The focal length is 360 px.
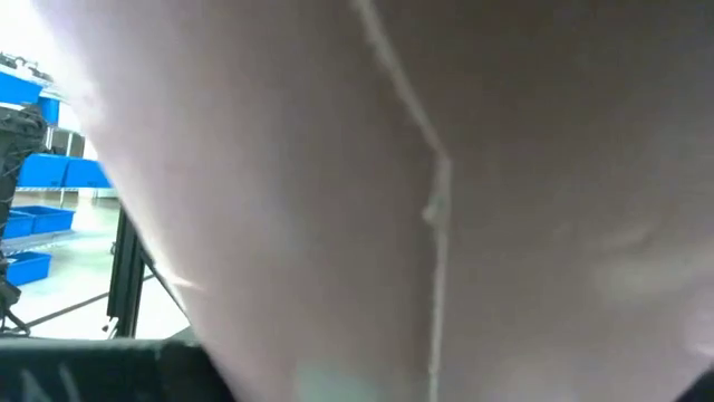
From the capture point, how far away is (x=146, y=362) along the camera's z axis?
0.035 meters

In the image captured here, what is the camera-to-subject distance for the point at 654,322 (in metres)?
0.040

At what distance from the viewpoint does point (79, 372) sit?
35 millimetres

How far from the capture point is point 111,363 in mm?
35
